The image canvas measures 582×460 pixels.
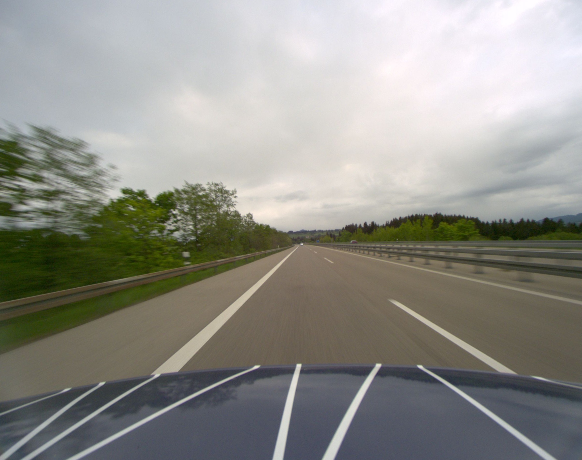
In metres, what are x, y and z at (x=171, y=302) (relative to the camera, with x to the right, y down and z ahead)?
(-3.71, 2.27, 7.34)

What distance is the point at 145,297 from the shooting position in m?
8.35

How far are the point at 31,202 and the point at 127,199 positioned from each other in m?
13.4

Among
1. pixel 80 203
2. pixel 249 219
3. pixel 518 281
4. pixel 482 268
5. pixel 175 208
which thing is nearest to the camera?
pixel 518 281

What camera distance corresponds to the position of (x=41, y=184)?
9.77m

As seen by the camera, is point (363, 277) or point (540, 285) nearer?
point (540, 285)

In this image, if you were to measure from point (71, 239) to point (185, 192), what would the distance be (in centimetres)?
1565

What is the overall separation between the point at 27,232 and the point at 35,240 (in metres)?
0.81

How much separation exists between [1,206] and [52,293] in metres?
4.75

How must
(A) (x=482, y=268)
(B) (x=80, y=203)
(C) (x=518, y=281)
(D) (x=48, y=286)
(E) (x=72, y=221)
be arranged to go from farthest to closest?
(B) (x=80, y=203) > (D) (x=48, y=286) > (E) (x=72, y=221) > (A) (x=482, y=268) > (C) (x=518, y=281)

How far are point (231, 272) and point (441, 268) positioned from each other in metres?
12.1

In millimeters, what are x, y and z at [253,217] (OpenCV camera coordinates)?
(-8260, -2551, 53925)

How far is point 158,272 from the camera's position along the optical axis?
18581mm

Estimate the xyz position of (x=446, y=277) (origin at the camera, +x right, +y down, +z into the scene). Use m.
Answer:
(6.42, 1.96, 9.32)

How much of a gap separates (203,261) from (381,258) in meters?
16.7

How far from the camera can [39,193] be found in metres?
11.4

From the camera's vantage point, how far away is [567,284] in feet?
22.5

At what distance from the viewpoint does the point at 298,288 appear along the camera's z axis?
849 cm

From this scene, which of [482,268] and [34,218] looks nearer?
[482,268]

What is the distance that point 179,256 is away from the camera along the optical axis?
86.0 feet

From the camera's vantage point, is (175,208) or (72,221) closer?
(72,221)

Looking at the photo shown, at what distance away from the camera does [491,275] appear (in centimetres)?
909

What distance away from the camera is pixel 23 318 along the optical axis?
4.37m
